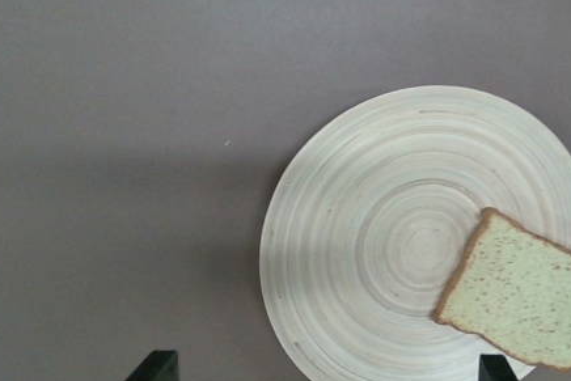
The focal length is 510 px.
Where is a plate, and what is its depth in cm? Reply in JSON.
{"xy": [372, 217], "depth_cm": 45.3}
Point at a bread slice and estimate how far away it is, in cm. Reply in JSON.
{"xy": [520, 291], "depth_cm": 45.1}
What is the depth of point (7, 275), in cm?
42.1
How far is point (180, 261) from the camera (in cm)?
44.2
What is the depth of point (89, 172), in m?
0.417
